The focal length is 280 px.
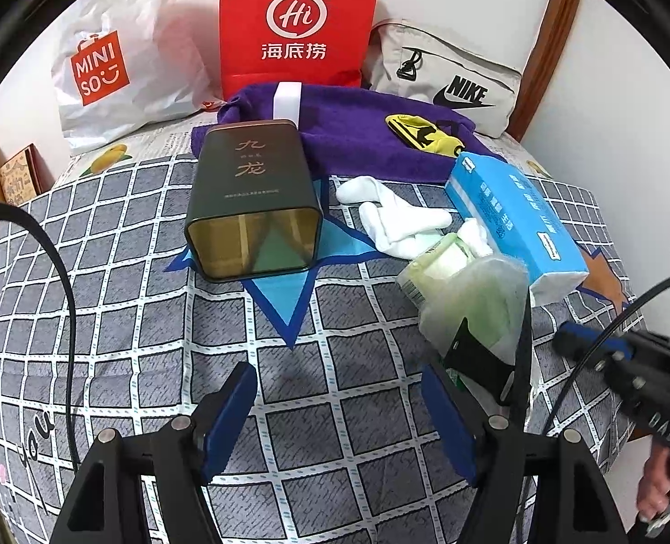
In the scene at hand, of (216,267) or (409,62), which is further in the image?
(409,62)

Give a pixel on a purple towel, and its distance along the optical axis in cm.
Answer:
[353, 125], 34.1 cm

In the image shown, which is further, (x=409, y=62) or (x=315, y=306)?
(x=409, y=62)

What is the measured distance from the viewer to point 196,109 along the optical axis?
33.2 cm

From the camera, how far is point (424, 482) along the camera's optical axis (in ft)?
0.395

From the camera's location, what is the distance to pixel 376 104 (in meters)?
0.381

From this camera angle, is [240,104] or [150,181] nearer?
[150,181]

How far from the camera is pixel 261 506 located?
0.098 meters

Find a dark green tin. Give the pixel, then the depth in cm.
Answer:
(254, 197), 14.6 cm

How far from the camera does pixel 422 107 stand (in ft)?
1.273

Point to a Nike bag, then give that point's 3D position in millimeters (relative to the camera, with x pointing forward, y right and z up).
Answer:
[453, 84], at (369, 200, 329)

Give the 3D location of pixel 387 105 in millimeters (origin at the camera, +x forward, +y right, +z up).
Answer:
(383, 82, 268)

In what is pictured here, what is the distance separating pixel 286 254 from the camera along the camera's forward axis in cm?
18.0

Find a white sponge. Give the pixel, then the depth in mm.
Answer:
(288, 100), 265 mm

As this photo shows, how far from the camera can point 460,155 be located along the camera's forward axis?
0.811 ft

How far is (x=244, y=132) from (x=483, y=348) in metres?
0.223

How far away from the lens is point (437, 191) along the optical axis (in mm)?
282

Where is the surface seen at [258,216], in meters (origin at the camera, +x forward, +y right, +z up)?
(0.145, -0.041, 0.030)

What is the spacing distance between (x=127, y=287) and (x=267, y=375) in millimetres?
126

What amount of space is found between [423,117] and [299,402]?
44.4 centimetres

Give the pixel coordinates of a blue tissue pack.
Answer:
(517, 220)

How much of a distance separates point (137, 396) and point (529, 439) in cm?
18.9
